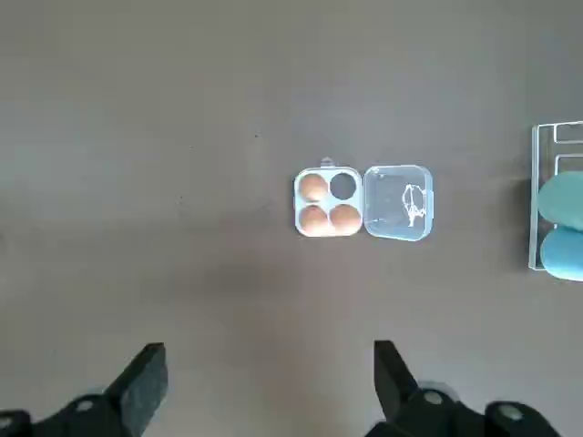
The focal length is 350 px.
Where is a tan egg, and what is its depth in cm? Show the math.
Pixel: (312, 184)
Opposite edges: (299, 187), (327, 187)
Size in pixels = 327 - 299 = 28 px
Physical size: about 4.2 cm
Distance from the camera = focal length * physical size / size in pixels = 350 * 4.2 / 28 = 52.5 cm
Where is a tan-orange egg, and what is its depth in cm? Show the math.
Pixel: (314, 223)
Opposite edges: (314, 206), (314, 236)
Size in pixels = 236 - 206 = 30 px
Physical size: about 4.5 cm
Distance from the camera = focal length * physical size / size in pixels = 350 * 4.5 / 30 = 52.5 cm
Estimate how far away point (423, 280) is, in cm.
57.8
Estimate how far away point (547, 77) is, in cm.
53.2
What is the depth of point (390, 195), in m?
0.532
